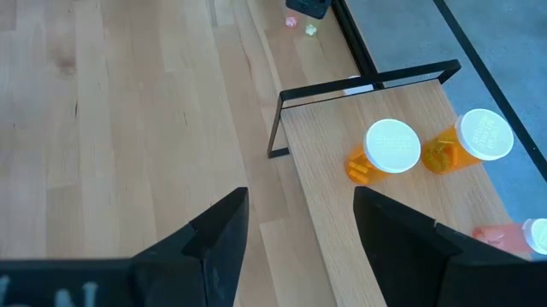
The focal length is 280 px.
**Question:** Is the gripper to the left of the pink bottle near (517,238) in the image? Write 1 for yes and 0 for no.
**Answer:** 1

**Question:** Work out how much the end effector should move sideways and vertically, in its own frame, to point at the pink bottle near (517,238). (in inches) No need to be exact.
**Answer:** 8 to the right, 4 down

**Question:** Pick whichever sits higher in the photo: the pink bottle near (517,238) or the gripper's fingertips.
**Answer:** the gripper's fingertips

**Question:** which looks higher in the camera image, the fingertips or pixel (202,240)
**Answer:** the fingertips

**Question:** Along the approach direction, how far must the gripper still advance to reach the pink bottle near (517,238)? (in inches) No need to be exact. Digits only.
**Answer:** 4

